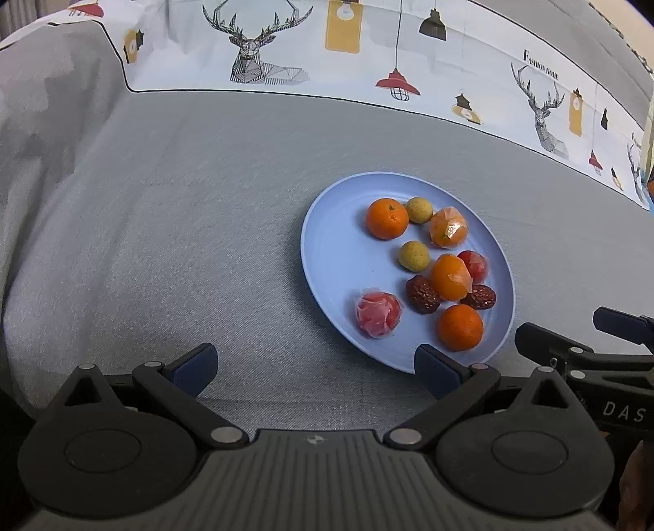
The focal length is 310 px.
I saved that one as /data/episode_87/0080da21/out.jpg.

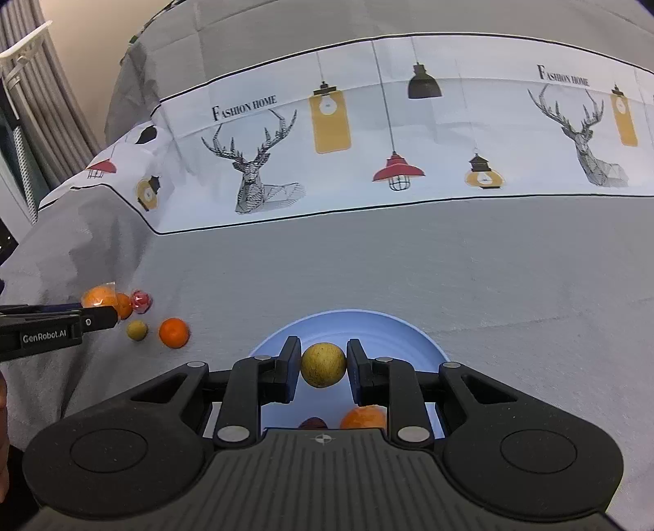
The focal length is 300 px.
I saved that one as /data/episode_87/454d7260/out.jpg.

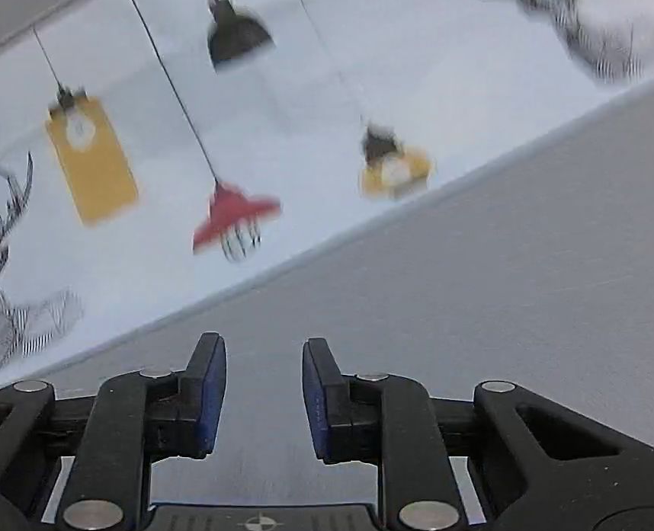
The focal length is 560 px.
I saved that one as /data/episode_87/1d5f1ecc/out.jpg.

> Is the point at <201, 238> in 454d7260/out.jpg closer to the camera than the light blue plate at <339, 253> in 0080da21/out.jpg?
No
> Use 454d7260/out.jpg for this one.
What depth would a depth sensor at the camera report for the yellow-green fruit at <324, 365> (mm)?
Approximately 121 millimetres
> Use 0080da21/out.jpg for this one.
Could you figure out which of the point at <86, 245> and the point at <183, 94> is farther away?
The point at <183, 94>
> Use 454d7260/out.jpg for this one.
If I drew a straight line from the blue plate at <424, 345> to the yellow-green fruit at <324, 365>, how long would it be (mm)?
Approximately 155 millimetres
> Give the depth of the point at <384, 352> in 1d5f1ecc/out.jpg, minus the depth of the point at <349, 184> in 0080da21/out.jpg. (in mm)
76 millimetres
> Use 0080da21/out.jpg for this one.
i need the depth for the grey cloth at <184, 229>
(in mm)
Approximately 243 millimetres
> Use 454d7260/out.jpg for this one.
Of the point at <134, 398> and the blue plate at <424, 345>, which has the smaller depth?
The point at <134, 398>
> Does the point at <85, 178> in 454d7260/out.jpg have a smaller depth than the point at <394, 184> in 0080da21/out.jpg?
No
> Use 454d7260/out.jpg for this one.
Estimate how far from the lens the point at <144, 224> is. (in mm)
Approximately 473 millimetres
